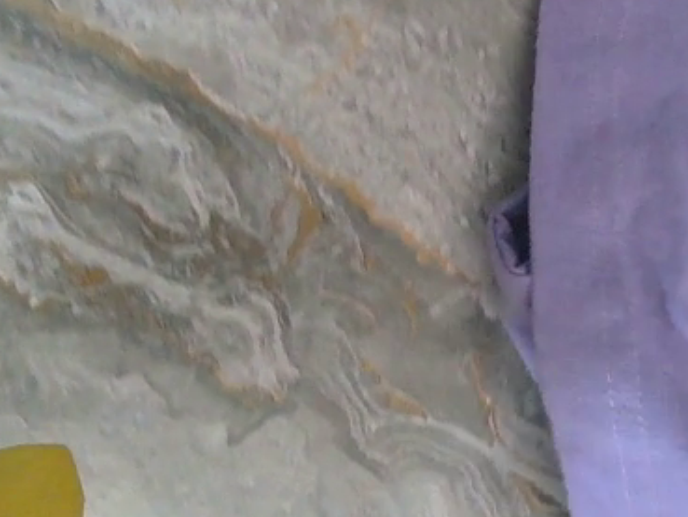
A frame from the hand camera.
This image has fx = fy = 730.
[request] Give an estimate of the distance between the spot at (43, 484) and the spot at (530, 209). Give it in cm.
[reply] 11.7 cm.
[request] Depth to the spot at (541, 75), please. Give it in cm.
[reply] 17.6 cm.
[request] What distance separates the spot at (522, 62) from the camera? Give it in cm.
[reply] 17.9 cm.
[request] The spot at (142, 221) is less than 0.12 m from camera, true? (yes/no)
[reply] No.
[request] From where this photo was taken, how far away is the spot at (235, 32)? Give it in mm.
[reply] 164 mm.
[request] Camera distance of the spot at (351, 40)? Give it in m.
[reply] 0.170 m.
